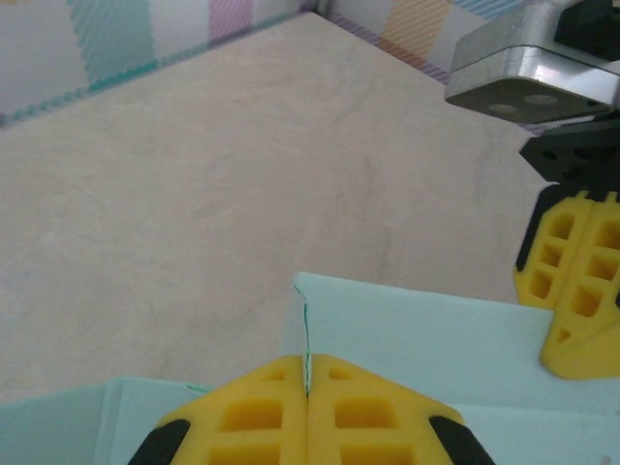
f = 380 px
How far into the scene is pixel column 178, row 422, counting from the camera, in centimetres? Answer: About 6.2 cm.
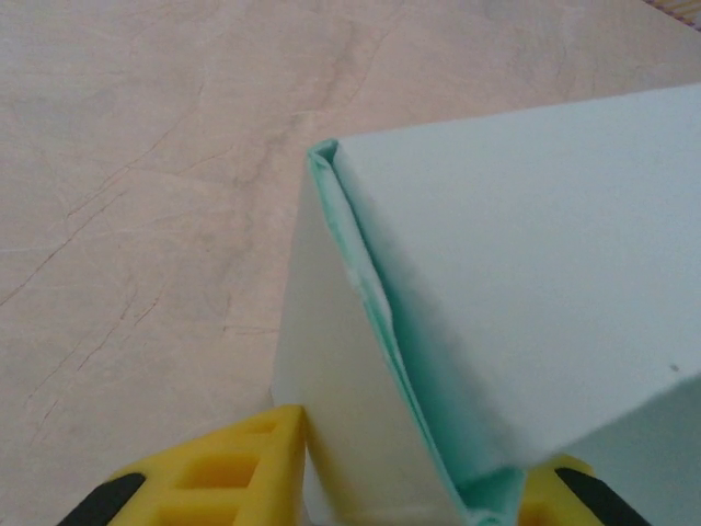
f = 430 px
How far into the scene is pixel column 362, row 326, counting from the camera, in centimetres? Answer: About 5.6 cm.
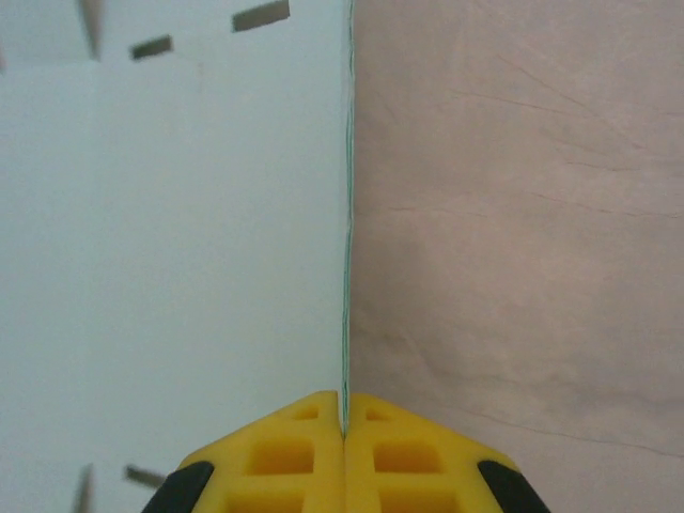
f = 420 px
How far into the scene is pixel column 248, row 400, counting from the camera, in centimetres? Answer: About 14.6 cm.
